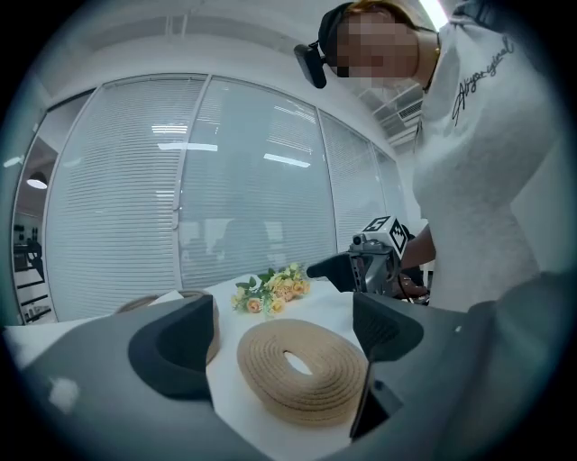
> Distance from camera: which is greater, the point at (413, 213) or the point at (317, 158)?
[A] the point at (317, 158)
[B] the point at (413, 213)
[B] the point at (413, 213)
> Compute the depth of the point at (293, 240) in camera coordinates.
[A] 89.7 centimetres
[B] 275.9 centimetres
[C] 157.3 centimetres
[A] 89.7 centimetres
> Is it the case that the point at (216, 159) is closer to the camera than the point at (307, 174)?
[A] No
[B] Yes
[B] Yes
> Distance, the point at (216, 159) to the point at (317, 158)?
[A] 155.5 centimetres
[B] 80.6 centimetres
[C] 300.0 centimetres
[B] 80.6 centimetres
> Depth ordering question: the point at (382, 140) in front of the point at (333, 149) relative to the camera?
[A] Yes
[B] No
[B] No
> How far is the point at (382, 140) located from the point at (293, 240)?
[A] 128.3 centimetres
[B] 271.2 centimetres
[B] 271.2 centimetres
